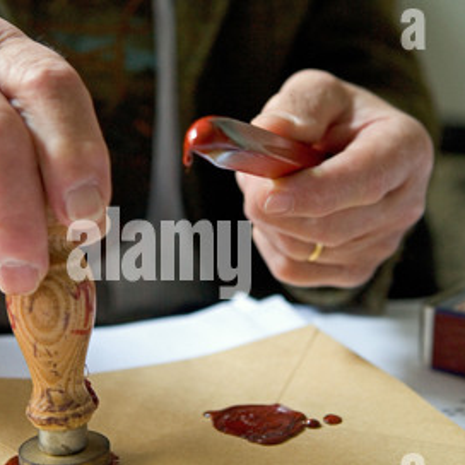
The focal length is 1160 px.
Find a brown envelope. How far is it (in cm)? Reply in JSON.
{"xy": [175, 435], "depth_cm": 39.3}
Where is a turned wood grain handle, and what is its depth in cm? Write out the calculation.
Location: (57, 339)
Endpoints: (53, 221), (57, 429)
Span in the image = √((57 − 53)² + (429 − 221)²) = 208 px
True span ≈ 6.5 cm
Distance = focal length × true span / span in the image = 1160 × 6.5 / 208 = 36.2 cm
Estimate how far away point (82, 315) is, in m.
0.357
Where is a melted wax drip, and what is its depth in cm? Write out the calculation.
Location: (265, 423)
Endpoints: (206, 416), (339, 423)
Span in the image = √((339 − 206)² + (423 − 416)²) = 133 px
True span ≈ 4.6 cm
Distance = focal length × true span / span in the image = 1160 × 4.6 / 133 = 40.1 cm
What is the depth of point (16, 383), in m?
0.427
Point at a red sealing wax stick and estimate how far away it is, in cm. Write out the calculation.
Location: (247, 147)
Endpoints: (187, 137), (320, 161)
Span in the image = √((320 − 187)² + (161 − 137)²) = 135 px
True span ≈ 4.5 cm
Distance = focal length × true span / span in the image = 1160 × 4.5 / 135 = 38.7 cm
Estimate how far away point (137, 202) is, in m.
0.585
